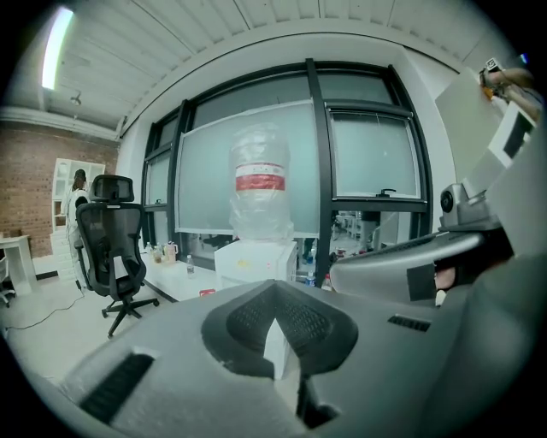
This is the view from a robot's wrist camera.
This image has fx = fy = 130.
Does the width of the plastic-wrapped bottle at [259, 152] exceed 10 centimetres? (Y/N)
Y.
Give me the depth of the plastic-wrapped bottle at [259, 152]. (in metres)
0.450 metres.
